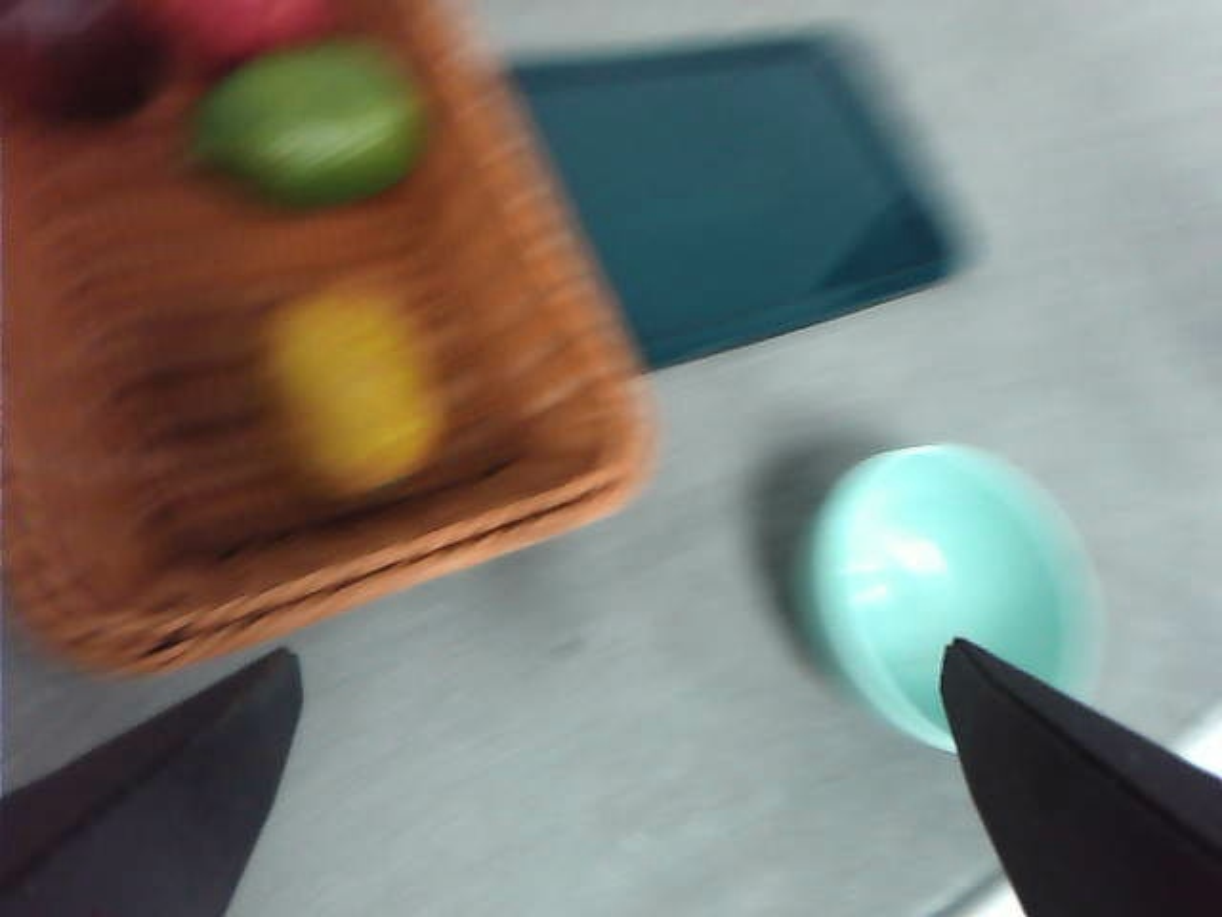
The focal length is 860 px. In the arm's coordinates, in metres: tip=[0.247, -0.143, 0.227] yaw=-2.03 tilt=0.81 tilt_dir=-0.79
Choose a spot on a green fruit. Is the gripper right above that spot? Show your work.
Green fruit: at (319, 125)
Going straight down, the gripper lands at: (438, 764)
Error right in the picture ~ -0.066 m
Error up in the picture ~ 0.206 m
Picture right, in the arm's axes = (cos(yaw), sin(yaw)) = (cos(-2.03), sin(-2.03)) = (-0.443, -0.896)
Picture up, in the arm's axes = (-sin(yaw), cos(yaw)) = (0.896, -0.443)
Move = error right * picture right + error up * picture up = -0.066 * (-0.443, -0.896) + 0.206 * (0.896, -0.443) = (0.214, -0.032) m
New position = tip + move = (0.247, -0.143) + (0.214, -0.032) = (0.461, -0.175) m
Distance to move = sqrt(0.214**2 + (-0.032)**2) = 0.216 m
Lined up (within 0.02 m)? 0.216 >= 0.02, so no
